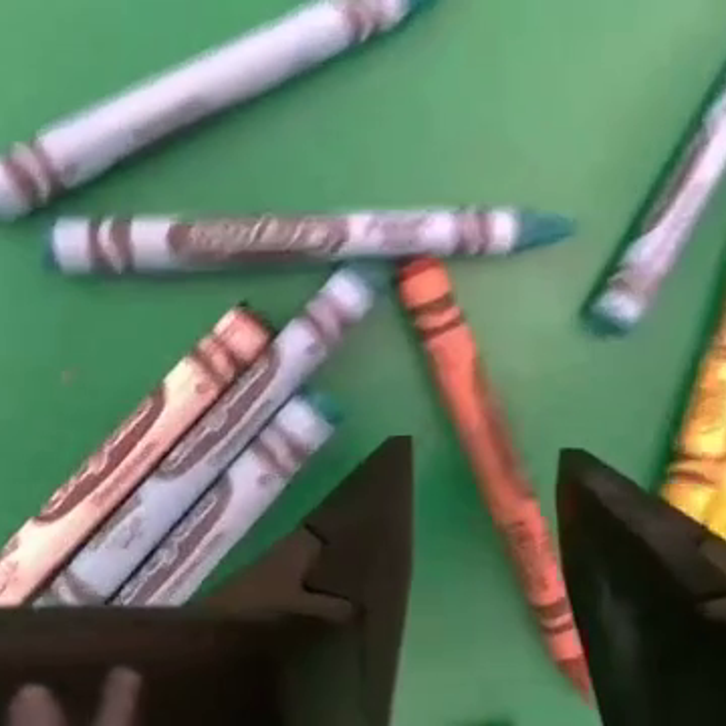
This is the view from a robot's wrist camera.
Compared with the jaws, the brown crayon located at [126, 456] is off to the left.
To line the gripper up with the brown crayon located at [126, 456] in its own frame, it must move 0.2 inches up.
The end effector points straight at the orange crayon located at [426, 295] after shifting 0.3 inches left and 1.0 inches up.
In the gripper's forward direction, the gap from the tips to the orange crayon located at [426, 295] measures 0.7 inches.
